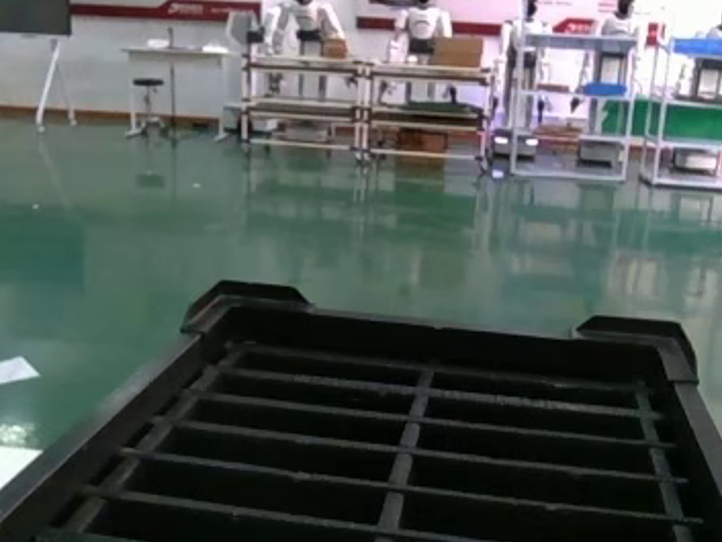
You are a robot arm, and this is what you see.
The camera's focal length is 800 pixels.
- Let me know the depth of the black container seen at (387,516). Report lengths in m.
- 0.37 m
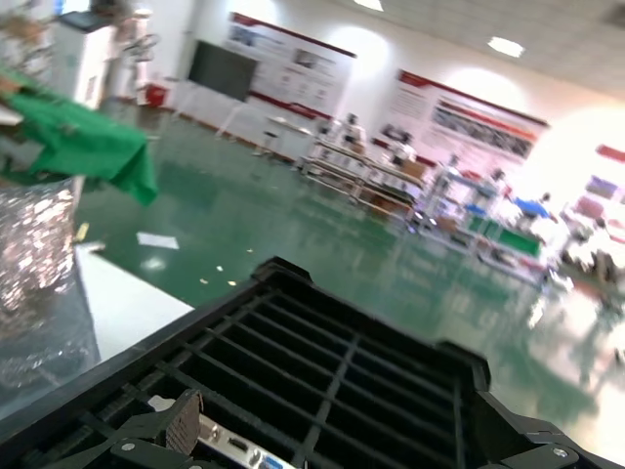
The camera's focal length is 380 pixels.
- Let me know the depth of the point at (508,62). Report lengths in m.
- 5.91 m
